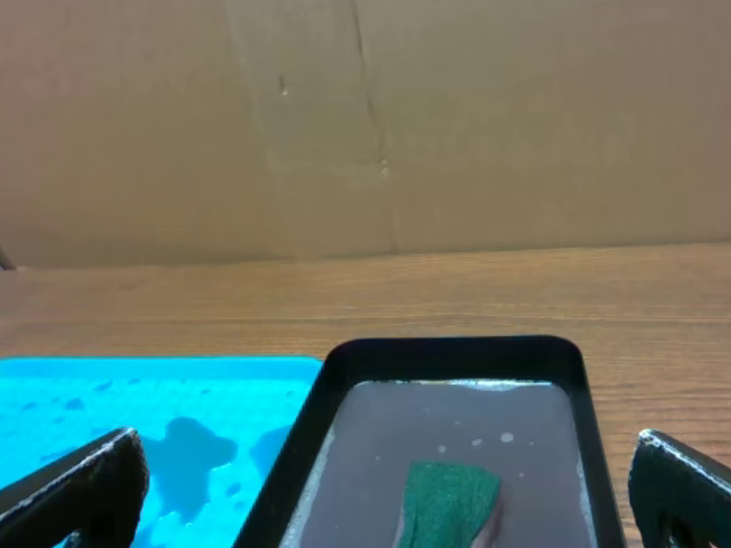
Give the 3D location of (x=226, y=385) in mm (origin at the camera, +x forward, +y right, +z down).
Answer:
(452, -122, 99)

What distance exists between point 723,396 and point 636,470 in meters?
0.320

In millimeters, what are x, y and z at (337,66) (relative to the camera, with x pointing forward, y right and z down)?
(565, -31, -233)

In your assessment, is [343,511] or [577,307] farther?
[577,307]

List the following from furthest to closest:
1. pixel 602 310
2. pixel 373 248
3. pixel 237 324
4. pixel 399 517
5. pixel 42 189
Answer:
1. pixel 42 189
2. pixel 373 248
3. pixel 237 324
4. pixel 602 310
5. pixel 399 517

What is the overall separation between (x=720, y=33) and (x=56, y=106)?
2.641 feet

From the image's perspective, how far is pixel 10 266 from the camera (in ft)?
3.129

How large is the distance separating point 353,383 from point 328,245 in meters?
0.305

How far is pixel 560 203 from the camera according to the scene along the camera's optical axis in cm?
57.6

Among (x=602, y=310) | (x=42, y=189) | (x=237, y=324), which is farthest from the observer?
(x=42, y=189)

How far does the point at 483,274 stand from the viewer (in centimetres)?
56.8

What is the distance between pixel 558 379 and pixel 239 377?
0.271m

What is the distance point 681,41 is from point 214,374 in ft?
1.777

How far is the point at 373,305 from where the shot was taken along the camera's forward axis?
54.7 cm

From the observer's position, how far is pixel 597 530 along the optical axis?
0.262 meters

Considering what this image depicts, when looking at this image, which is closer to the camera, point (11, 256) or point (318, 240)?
point (318, 240)

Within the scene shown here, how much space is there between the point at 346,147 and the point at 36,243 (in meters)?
0.618

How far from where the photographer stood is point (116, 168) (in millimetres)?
733

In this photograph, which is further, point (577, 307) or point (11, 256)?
point (11, 256)

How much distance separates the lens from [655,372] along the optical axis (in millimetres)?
373

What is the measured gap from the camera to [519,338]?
0.372m

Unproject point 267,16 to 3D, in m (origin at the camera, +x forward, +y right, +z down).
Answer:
(0.557, -0.108, -0.284)

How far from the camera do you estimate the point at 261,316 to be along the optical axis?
56.9 cm
